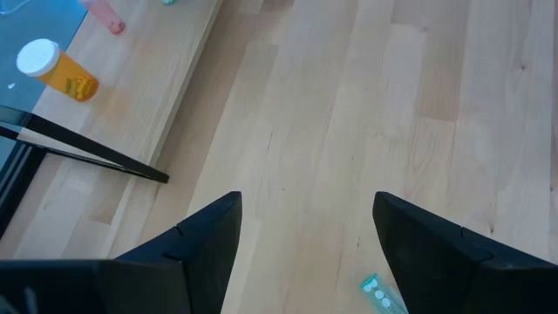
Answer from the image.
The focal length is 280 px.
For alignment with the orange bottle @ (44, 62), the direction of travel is left.
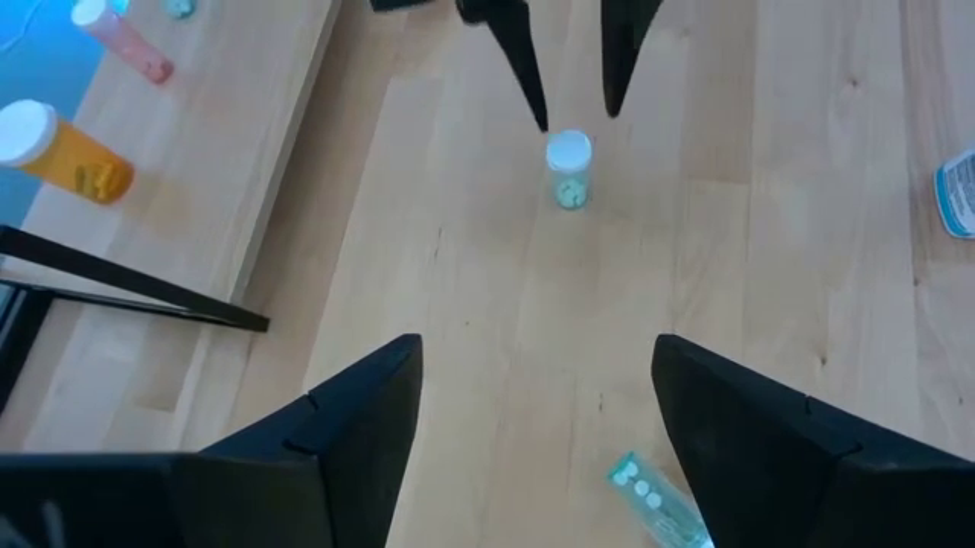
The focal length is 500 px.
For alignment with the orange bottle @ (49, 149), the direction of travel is left.
